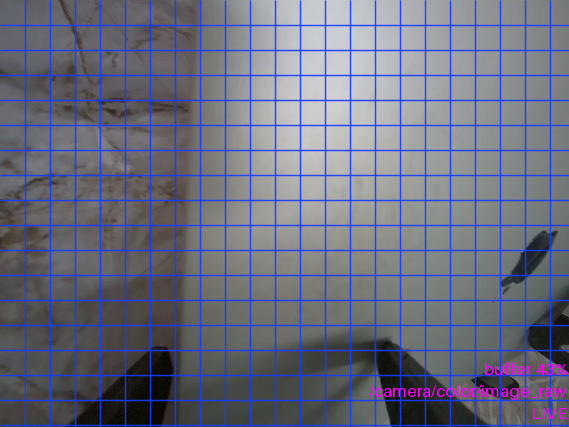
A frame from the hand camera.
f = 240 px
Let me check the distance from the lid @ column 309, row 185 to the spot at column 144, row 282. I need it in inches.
I'd say 4.1 inches.
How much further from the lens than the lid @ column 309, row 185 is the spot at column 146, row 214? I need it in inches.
It's 2.8 inches deeper.
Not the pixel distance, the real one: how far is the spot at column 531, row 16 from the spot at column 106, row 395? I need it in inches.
~5.6 inches
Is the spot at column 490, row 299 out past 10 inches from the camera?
nope
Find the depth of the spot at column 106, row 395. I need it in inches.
Somewhere near 2.4 inches.
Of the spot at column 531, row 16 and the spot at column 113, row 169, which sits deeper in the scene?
The spot at column 113, row 169 is deeper.
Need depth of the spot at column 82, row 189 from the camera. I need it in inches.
Somewhere near 4.6 inches.
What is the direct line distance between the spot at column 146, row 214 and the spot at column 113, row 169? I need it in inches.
Estimated: 1.1 inches.
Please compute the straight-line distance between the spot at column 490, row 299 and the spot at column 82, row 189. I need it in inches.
Roughly 8.4 inches.
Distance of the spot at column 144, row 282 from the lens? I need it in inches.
That's 4.6 inches.
